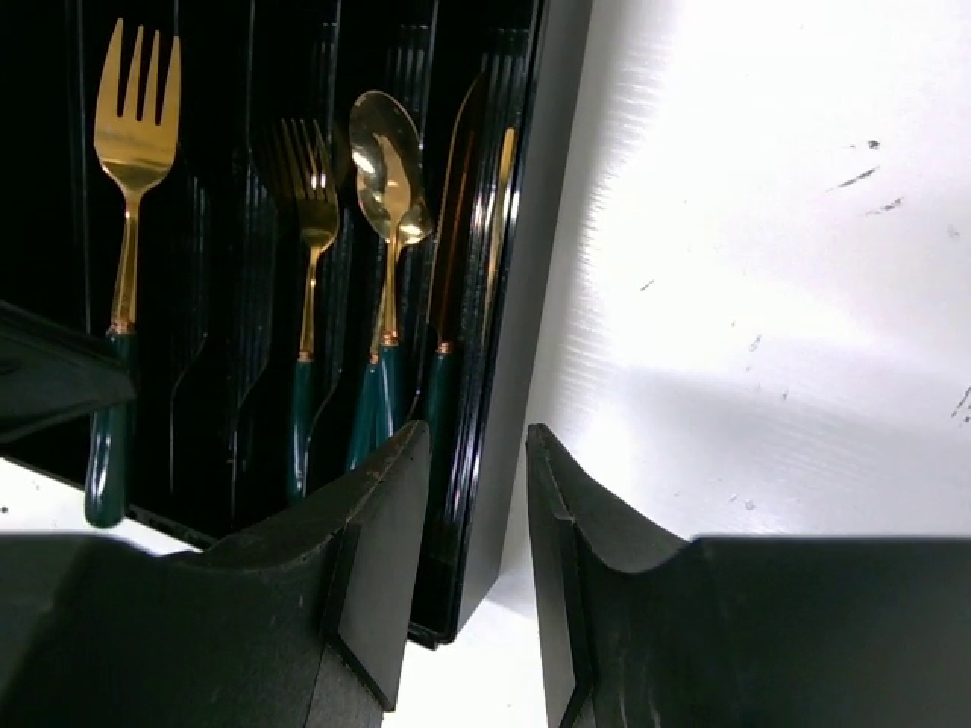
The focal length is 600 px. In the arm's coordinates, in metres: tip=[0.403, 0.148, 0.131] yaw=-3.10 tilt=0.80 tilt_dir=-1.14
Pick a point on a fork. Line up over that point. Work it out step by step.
Fork: pixel (311, 199)
Where the gripper would land: (585, 369)
Gap right in the picture ≈ -0.125 m
Gap up in the picture ≈ 0.074 m
Picture right, in the arm's axes = (cos(yaw), sin(yaw)) = (cos(-3.10), sin(-3.10)) = (-0.999, -0.042)
Picture up, in the arm's axes = (-sin(yaw), cos(yaw)) = (0.042, -0.999)
Move = gap right · picture right + gap up · picture up = -0.125 · (-0.999, -0.042) + 0.074 · (0.042, -0.999) = (0.128, -0.069) m
Goal = tip + move = (0.403, 0.148) + (0.128, -0.069) = (0.531, 0.079) m
Length of the move = √(0.128² + (-0.069)²) = 0.145 m
Lined up before moving (within 0.02 m)? 0.145 ≥ 0.02, so no
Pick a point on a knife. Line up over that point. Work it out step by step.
Knife: pixel (458, 197)
Where the gripper would land: (585, 369)
Gap right in the picture ≈ -0.050 m
Gap up in the picture ≈ 0.071 m
Picture right, in the arm's axes = (cos(yaw), sin(yaw)) = (cos(-3.10), sin(-3.10)) = (-0.999, -0.042)
Picture up, in the arm's axes = (-sin(yaw), cos(yaw)) = (0.042, -0.999)
Move = gap right · picture right + gap up · picture up = -0.050 · (-0.999, -0.042) + 0.071 · (0.042, -0.999) = (0.053, -0.069) m
Goal = tip + move = (0.403, 0.148) + (0.053, -0.069) = (0.456, 0.079) m
Length of the move = √(0.053² + (-0.069)²) = 0.087 m
Lined up before moving (within 0.02 m)? 0.087 ≥ 0.02, so no
